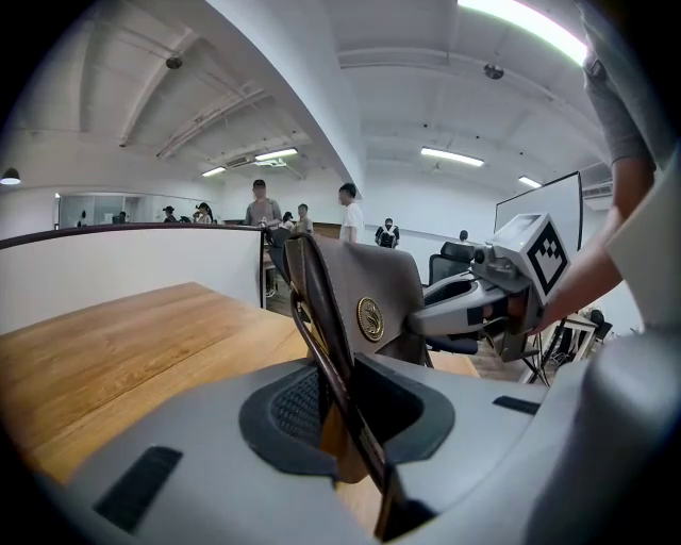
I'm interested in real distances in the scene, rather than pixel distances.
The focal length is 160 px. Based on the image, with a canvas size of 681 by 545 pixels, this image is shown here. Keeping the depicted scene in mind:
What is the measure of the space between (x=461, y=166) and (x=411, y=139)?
152.1cm

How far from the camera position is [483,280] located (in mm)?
158

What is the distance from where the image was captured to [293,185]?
451.1 centimetres

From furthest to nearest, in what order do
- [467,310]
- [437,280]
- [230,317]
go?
[437,280], [230,317], [467,310]

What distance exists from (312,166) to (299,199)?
1.070 metres

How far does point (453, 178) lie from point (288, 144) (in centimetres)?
438.7

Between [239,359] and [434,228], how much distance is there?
15.151 feet

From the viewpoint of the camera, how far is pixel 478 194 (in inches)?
130.13

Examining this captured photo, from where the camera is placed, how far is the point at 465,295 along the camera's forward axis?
5.87 inches

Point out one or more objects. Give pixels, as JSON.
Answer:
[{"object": "round gold badge", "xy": [371, 320]}, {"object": "brown strap", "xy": [338, 406]}]

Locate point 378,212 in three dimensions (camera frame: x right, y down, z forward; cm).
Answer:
(98.6, -162.2, 407.4)

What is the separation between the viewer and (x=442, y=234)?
3.778 metres

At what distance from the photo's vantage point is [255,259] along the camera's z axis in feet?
3.146

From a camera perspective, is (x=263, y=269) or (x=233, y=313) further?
(x=263, y=269)

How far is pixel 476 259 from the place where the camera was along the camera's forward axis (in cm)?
17.9

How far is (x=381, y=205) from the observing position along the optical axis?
4019 mm

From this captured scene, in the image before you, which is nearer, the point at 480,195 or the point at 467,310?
the point at 467,310

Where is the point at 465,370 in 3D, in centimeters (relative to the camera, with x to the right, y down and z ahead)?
(27.2, 21.5, 26.8)
